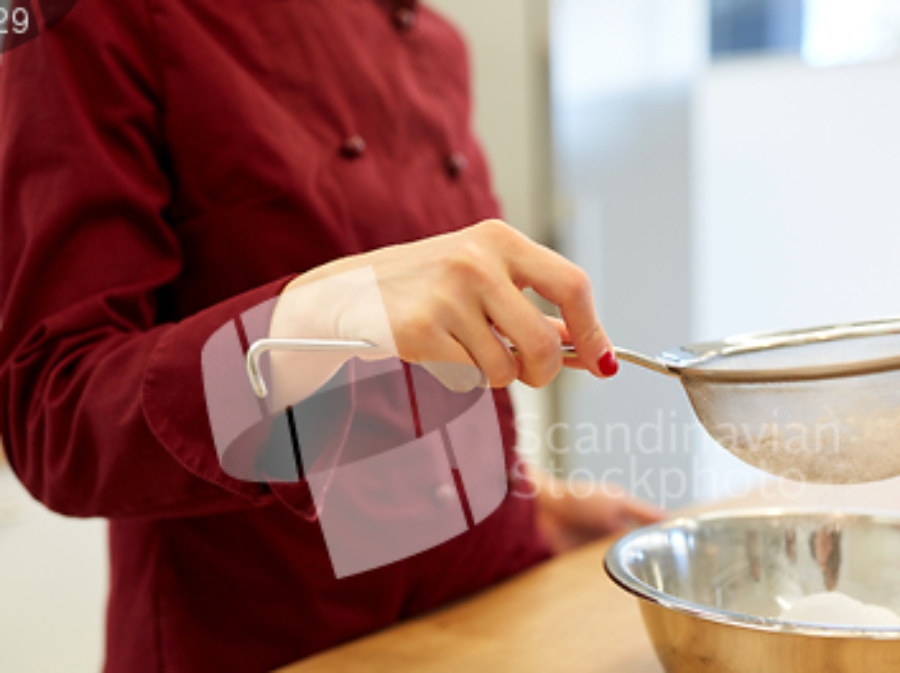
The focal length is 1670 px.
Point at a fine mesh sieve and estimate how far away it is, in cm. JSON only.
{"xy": [822, 388], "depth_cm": 85.6}
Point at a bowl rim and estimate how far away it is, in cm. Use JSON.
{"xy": [850, 630], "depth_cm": 75.5}
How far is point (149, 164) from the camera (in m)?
0.936
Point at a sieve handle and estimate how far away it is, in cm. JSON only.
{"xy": [365, 345], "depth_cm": 76.2}
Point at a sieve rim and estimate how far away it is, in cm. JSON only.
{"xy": [837, 368], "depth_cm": 84.5}
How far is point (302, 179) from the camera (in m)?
0.987
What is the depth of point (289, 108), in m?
1.014
